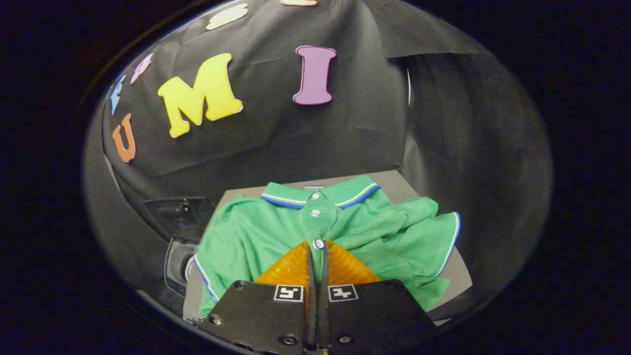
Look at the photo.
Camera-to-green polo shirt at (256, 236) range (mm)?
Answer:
174
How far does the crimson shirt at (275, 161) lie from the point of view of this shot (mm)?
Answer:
can't see any crimson shirt
